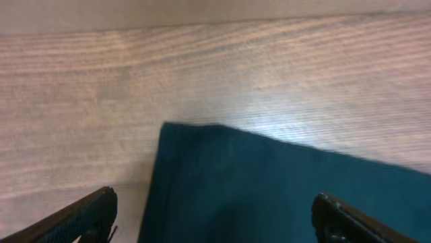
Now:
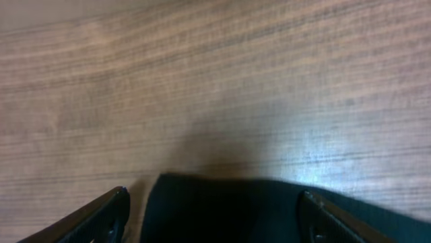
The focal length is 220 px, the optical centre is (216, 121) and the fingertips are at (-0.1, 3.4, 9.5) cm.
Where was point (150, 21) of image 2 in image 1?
[152, 37]
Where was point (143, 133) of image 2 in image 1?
[152, 103]
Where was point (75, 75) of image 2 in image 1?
[106, 67]
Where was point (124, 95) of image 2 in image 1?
[139, 81]
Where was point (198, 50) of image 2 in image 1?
[182, 56]
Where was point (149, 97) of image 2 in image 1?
[154, 82]
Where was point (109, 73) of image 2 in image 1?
[128, 67]
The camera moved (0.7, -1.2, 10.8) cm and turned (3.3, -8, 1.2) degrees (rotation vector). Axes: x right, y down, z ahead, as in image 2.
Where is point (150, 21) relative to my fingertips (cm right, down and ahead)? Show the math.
In image 1: (152, 37)
Lens distortion: small
Without the rotation = (152, 37) rotated by (-3.3, 8, -1.2) degrees = (184, 54)
Parallax in x = 184 - 150 = 34 px
Pixels from centre = 184 - 216 = -32 px
Depth = (focal length * move right - pixels from centre * move ahead) / parallax = (220 * 0.7 - (-32) * 10.8) / 34 = (154 - (-345.6)) / 34 = 499.6 / 34 = 14.7 cm
Right of the camera = (x - centre x) * depth / focal length = (150 - 216) * 14.7 / 220 = -4.4 cm
Down from the camera = (y - centre y) * depth / focal length = (21 - 121) * 14.7 / 220 = -6.7 cm
From the fingertips = (right, down, depth) - fingertips = (-4.4, -6.7, 14.7) - (-0.1, 3.4, 9.5) = (-4.3, -10.1, 5.2) cm
Between the fingers? no
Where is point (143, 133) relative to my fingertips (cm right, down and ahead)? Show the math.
In image 1: (152, 103)
Lens distortion: small
Without the rotation = (152, 103) rotated by (-3.3, 8, -1.2) degrees = (184, 117)
Parallax in x = 184 - 143 = 41 px
Pixels from centre = 184 - 216 = -32 px
Depth = (focal length * move right - pixels from centre * move ahead) / parallax = (220 * 0.7 - (-32) * 10.8) / 41 = (154 - (-345.6)) / 41 = 499.6 / 41 = 12.2 cm
Right of the camera = (x - centre x) * depth / focal length = (143 - 216) * 12.2 / 220 = -4.0 cm
Down from the camera = (y - centre y) * depth / focal length = (133 - 121) * 12.2 / 220 = 0.7 cm
From the fingertips = (right, down, depth) - fingertips = (-4.0, 0.7, 12.2) - (-0.1, 3.4, 9.5) = (-3.9, -2.7, 2.7) cm
Between the fingers? no
